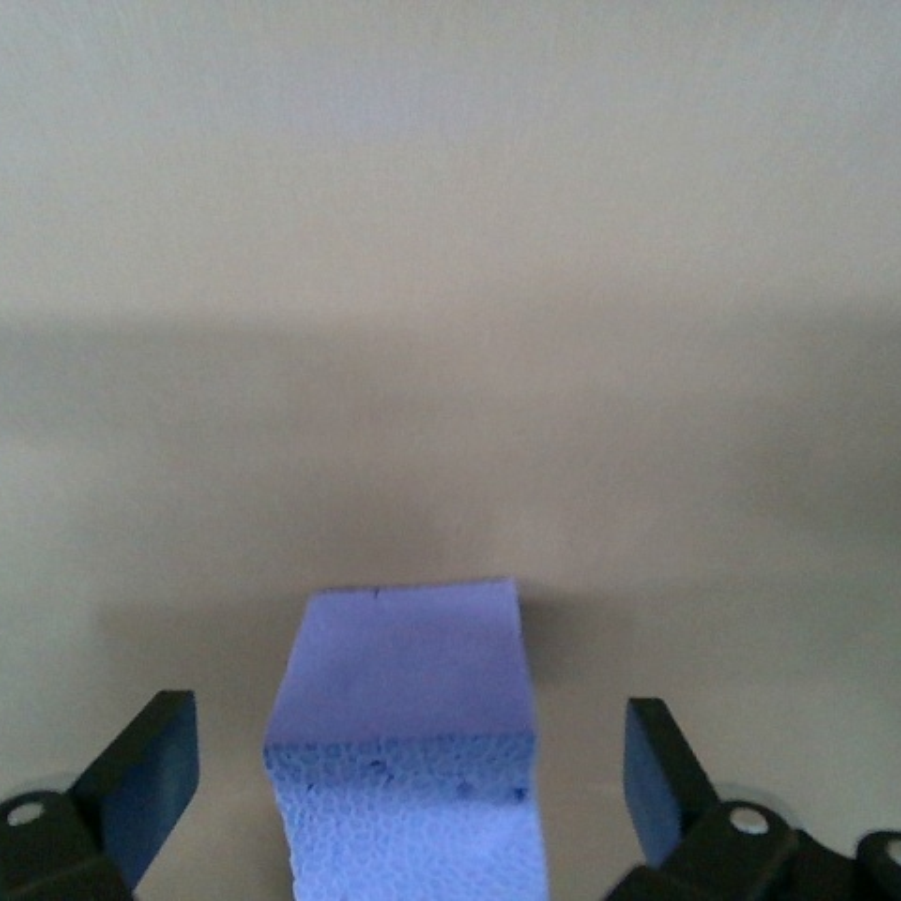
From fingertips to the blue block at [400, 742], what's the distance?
approximately 8 mm
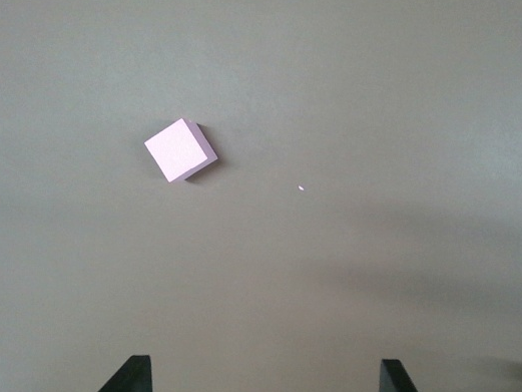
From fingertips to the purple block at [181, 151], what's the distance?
approximately 392 mm
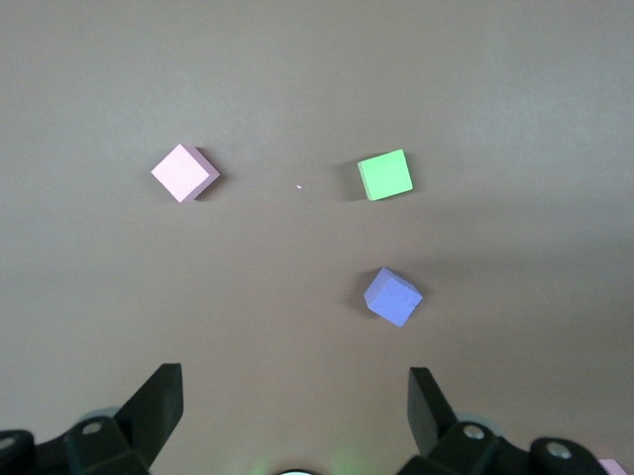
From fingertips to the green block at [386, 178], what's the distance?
approximately 426 mm
